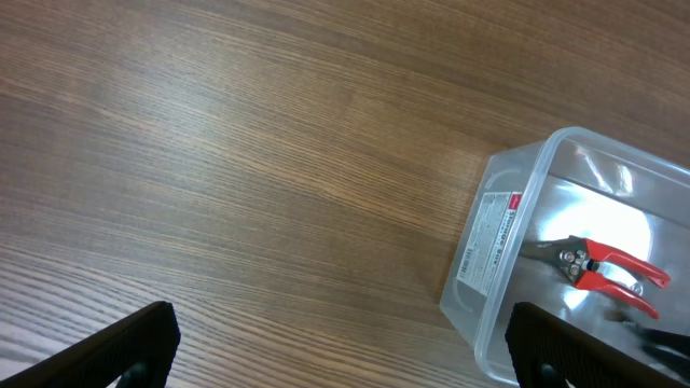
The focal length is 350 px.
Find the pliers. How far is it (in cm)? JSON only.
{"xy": [574, 253], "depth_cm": 34.2}
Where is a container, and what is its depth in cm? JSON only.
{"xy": [576, 184], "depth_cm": 35.0}
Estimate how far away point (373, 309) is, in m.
0.329
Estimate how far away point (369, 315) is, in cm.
32.9
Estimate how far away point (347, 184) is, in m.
0.321
